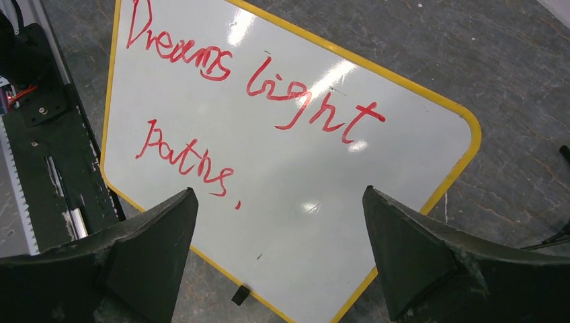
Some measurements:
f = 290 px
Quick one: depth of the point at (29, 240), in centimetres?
40.1
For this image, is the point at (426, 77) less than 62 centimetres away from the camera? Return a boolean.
true
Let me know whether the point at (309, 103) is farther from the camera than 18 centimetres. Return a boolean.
true
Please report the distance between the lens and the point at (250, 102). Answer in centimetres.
26.2
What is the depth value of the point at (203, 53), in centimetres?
26.7
